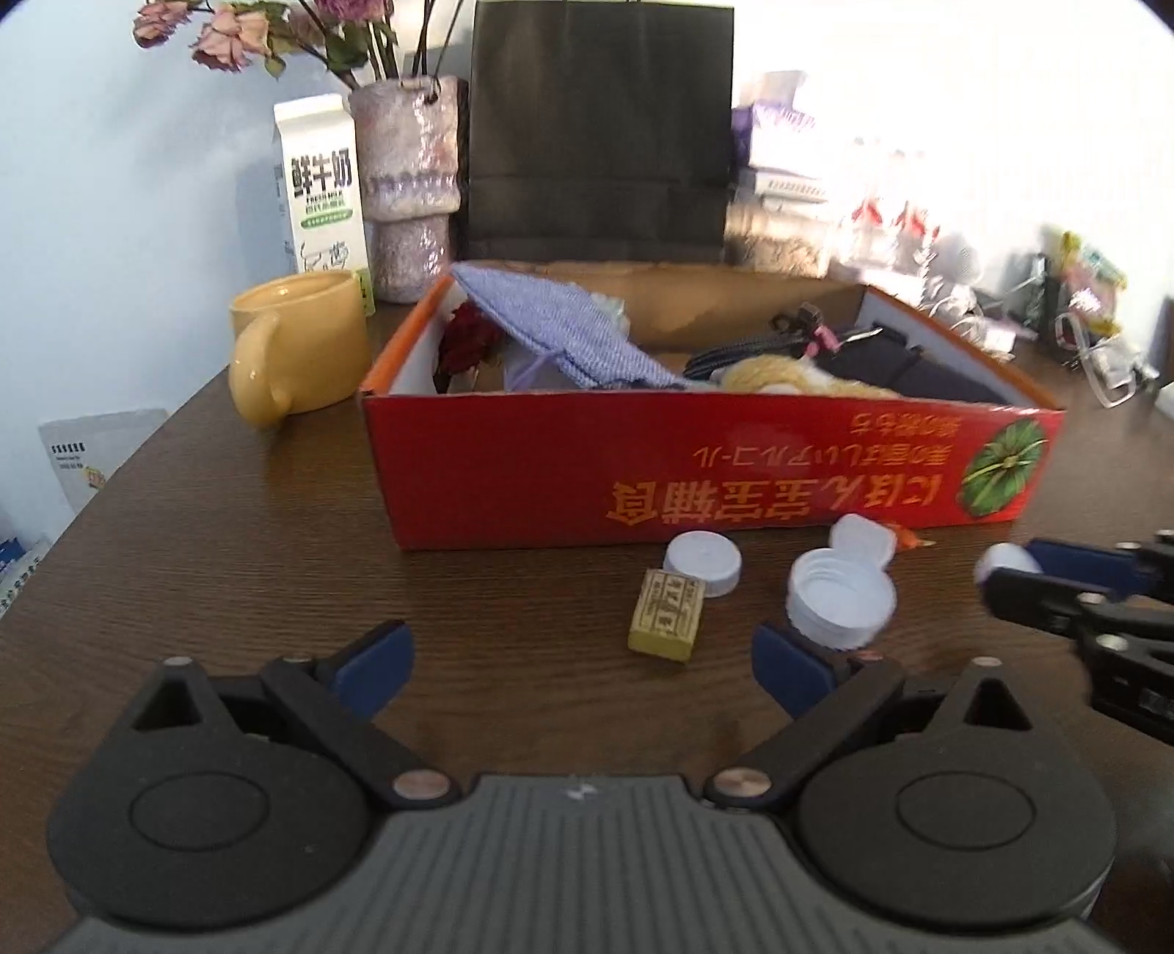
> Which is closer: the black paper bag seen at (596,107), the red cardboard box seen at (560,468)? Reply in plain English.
Of the red cardboard box seen at (560,468) and the black paper bag seen at (596,107), the one nearer the lens is the red cardboard box.
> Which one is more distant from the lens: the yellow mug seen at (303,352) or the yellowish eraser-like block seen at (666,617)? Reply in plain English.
Of the yellow mug seen at (303,352) and the yellowish eraser-like block seen at (666,617), the more distant from the viewpoint is the yellow mug.
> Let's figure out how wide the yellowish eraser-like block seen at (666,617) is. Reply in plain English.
Measured across, the yellowish eraser-like block seen at (666,617) comes to 0.9 inches.
